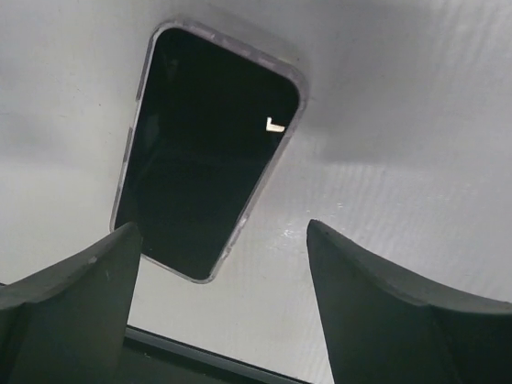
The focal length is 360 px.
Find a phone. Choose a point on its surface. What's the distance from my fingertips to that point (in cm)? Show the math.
Where the fingertips would meet: pixel (223, 227), depth ~ 14.9 cm
Phone: pixel (217, 112), depth ~ 16.5 cm
Ahead = object depth - fingertip depth = 16.5 - 14.9 = 1.6 cm
Right of the fingertips ~ -0.3 cm
Down from the fingertips ~ -5.1 cm
Straight-line distance = sqrt(ahead**2 + right**2 + down**2) = sqrt(1.6**2 + (-0.3)**2 + (-5.1)**2) = 5.4 cm
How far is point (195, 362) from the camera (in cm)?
30.8
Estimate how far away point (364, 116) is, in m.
0.15
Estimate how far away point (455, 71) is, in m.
0.14
